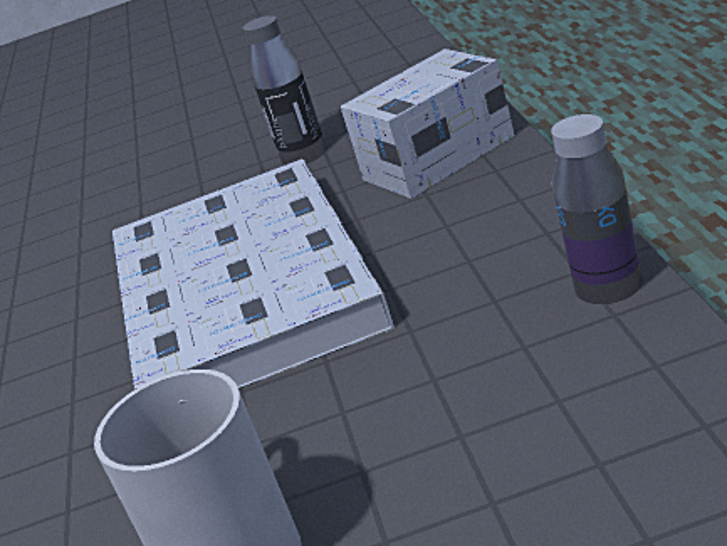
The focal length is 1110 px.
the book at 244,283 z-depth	78 centimeters.
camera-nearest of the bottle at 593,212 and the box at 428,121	The bottle.
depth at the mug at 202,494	52 centimeters.
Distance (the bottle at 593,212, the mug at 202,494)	29 centimeters.
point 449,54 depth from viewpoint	93 centimeters.
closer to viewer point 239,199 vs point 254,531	Point 254,531.
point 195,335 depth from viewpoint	74 centimeters.
